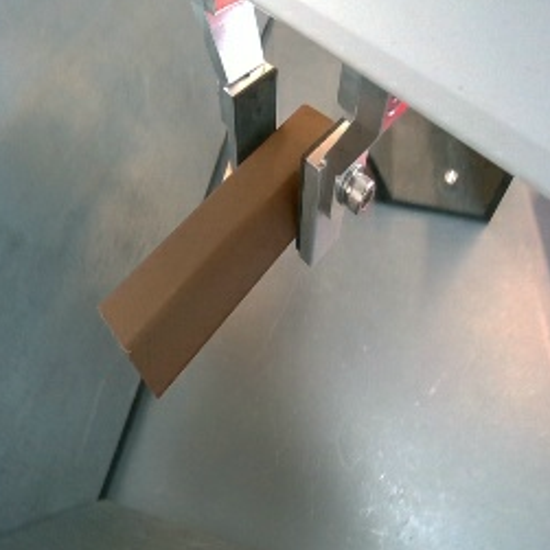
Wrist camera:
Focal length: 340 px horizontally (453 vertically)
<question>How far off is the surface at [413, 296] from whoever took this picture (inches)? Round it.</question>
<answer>10</answer>
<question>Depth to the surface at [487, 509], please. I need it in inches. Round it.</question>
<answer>7</answer>
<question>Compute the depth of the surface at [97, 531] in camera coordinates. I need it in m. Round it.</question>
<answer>0.15</answer>
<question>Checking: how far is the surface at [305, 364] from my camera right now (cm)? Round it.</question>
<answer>22</answer>
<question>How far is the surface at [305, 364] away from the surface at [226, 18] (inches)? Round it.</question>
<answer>6</answer>
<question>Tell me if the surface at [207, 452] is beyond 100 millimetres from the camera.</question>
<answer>yes</answer>
